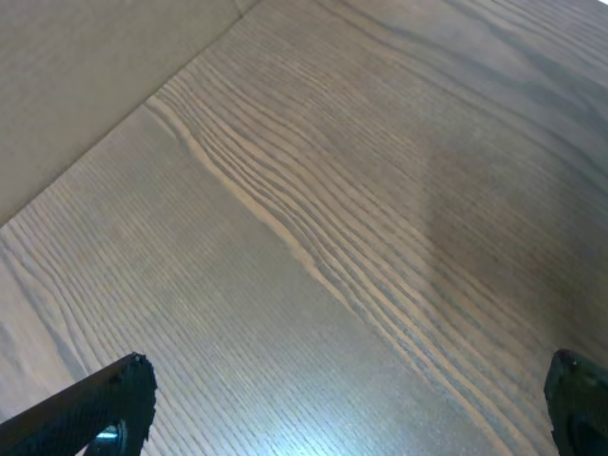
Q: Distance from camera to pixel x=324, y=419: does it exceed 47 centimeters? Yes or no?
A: no
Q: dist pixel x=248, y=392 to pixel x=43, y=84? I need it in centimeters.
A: I'd say 30.4 centimeters.
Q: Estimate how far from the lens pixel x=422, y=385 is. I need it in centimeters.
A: Estimated at 27.6 centimeters.
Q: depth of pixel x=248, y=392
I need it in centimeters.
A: 30.4 centimeters from the camera.
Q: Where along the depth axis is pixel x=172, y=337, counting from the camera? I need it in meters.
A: 0.332 meters from the camera.
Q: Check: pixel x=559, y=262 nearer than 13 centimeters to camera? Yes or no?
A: no
